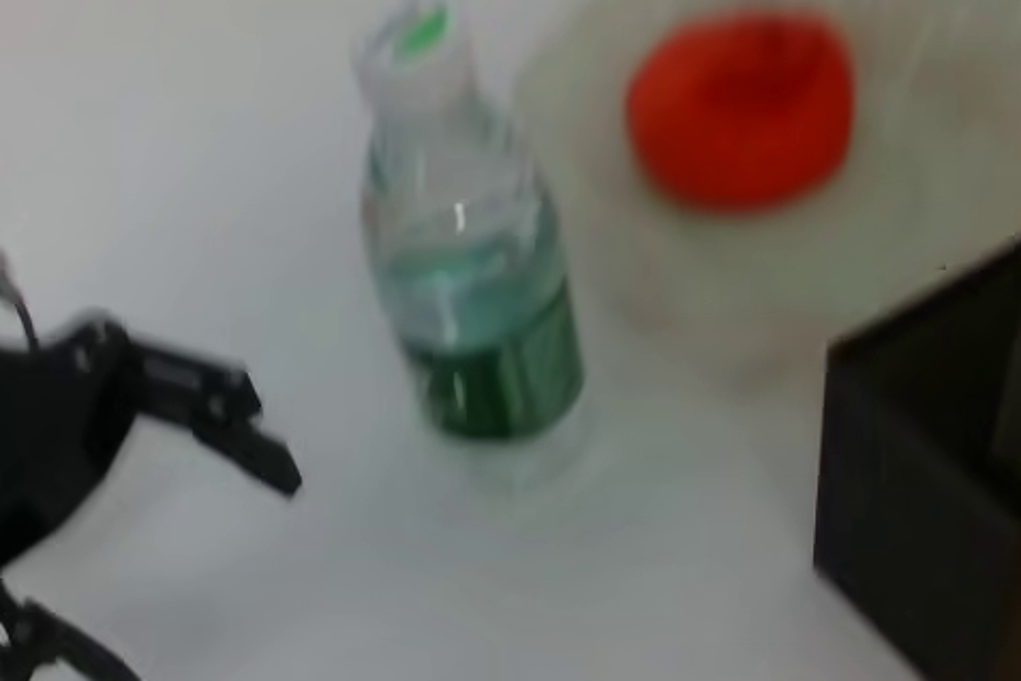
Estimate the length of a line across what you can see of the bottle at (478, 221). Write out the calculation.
Physical size ≈ 5.6 cm
Edges: (367, 241), (553, 208)
Size in pixels = √((553 - 367)² + (241 - 208)²) = 189 px
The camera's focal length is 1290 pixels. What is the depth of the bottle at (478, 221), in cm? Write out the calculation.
Depth = focal length · physical size / size in pixels = 1290 · 5.6 / 189 = 38.2 cm
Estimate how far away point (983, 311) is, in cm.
35.0
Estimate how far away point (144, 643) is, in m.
0.464
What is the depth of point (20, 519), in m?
0.352
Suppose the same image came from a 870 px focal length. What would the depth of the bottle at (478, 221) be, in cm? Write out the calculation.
Depth = focal length · physical size / size in pixels = 870 · 5.6 / 189 = 25.8 cm
